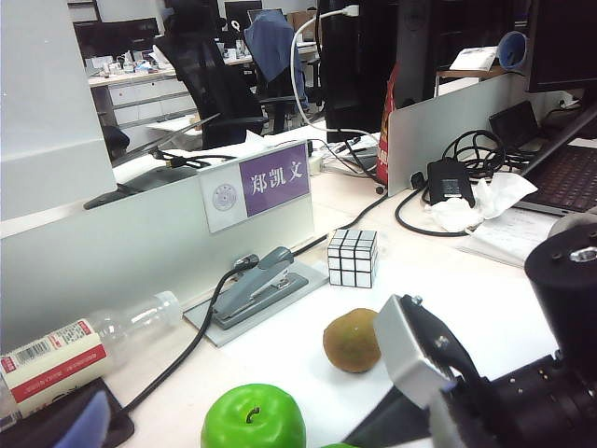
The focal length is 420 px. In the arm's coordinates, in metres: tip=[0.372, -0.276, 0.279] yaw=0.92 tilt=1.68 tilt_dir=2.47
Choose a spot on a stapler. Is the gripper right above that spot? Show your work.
Stapler: pixel (264, 285)
Spot straight below the gripper: below the image
Error right in the image ≈ -0.079 m
Error up in the image ≈ 0.387 m
Image right, in the arm's axes = (cos(yaw), sin(yaw)) = (cos(0.92), sin(0.92)) = (0.606, 0.796)
Image up, in the arm's axes = (-sin(yaw), cos(yaw)) = (-0.796, 0.606)
Move = error right × image right + error up × image up = -0.079 × (0.606, 0.796) + 0.387 × (-0.796, 0.606) = (-0.356, 0.172) m
Goal = tip + move = (0.372, -0.276) + (-0.356, 0.172) = (0.016, -0.104) m
Length of the move = √((-0.356)² + 0.172²) = 0.395 m
Lined up (within 0.02 m)? 0.395 ≥ 0.02, so no
